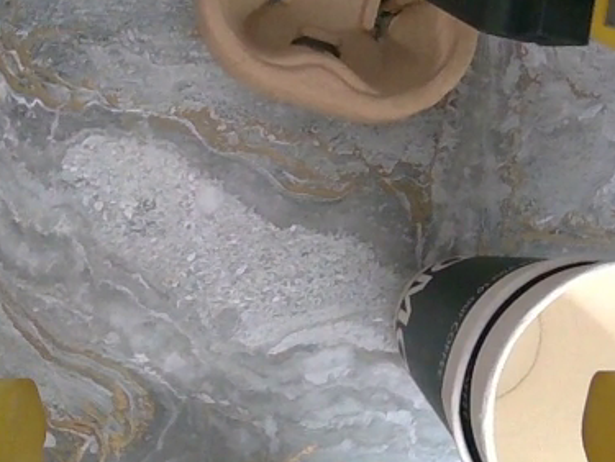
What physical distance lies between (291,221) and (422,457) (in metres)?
0.127

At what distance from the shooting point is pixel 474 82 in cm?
30.2

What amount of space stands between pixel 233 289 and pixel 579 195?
0.173m

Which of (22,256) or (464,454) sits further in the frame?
(22,256)

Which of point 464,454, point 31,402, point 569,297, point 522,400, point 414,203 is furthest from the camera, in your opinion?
point 414,203

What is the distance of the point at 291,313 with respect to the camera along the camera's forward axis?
0.296 m

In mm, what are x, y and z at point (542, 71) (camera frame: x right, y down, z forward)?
(114, -78, 307)

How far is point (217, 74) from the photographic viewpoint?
283 millimetres

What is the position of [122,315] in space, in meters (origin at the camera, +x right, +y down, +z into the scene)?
(-0.081, 0.036, 0.284)

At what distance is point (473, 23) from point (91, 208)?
0.595 ft

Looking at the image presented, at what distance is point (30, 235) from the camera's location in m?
0.275

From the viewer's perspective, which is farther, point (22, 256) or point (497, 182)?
point (497, 182)

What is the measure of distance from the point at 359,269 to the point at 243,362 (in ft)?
0.220

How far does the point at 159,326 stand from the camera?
0.287m

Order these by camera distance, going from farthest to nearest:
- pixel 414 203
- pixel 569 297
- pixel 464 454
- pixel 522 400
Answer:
pixel 414 203 → pixel 522 400 → pixel 569 297 → pixel 464 454

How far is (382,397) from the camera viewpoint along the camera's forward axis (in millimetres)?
306

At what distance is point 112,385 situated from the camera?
0.285m

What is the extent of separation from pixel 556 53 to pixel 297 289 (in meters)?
0.170

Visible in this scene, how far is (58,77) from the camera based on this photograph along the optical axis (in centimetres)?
27.2

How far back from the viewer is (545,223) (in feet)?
1.025

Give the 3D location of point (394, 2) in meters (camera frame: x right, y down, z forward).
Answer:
(0.038, -0.099, 0.270)

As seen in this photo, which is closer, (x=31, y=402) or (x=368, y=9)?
(x=31, y=402)

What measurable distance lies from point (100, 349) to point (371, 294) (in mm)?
122
